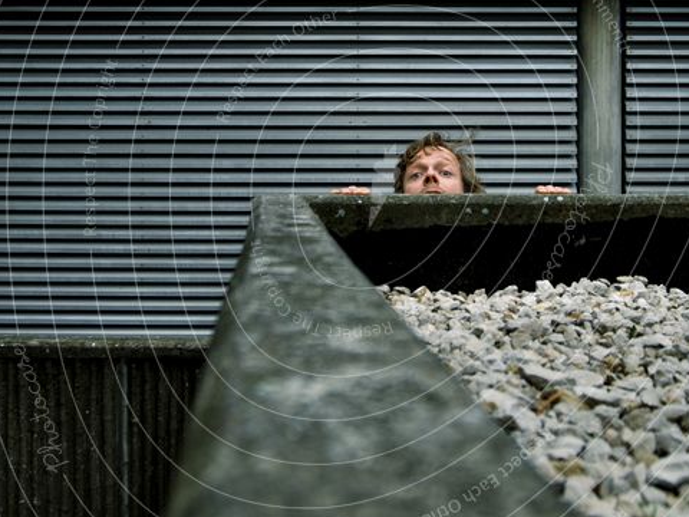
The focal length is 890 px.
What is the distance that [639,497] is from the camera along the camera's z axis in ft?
3.42

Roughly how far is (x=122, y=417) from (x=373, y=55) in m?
3.91

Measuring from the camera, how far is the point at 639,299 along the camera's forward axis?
8.45ft

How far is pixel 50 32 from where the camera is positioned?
6.66 metres

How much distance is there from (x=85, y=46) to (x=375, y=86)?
2180 mm

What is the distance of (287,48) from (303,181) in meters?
1.01

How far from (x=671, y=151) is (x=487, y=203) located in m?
3.75

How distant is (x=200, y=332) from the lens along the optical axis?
655 centimetres

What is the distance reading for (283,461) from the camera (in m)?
0.78

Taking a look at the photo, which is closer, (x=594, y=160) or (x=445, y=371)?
(x=445, y=371)

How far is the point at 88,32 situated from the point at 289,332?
6.07 meters

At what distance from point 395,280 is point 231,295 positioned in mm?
1922

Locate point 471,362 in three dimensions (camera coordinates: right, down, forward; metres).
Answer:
(0.24, 0.20, 1.70)

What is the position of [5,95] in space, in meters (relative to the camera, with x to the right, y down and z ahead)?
(-2.51, -1.21, 6.65)

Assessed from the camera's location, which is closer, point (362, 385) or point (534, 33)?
point (362, 385)

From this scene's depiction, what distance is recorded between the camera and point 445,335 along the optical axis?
2031mm

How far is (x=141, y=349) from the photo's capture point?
11.4ft

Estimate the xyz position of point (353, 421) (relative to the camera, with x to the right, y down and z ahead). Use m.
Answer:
(0.01, 0.16, 0.87)

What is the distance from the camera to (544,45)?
21.4 feet

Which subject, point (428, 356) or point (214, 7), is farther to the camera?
point (214, 7)

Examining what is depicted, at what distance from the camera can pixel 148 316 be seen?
6534 mm
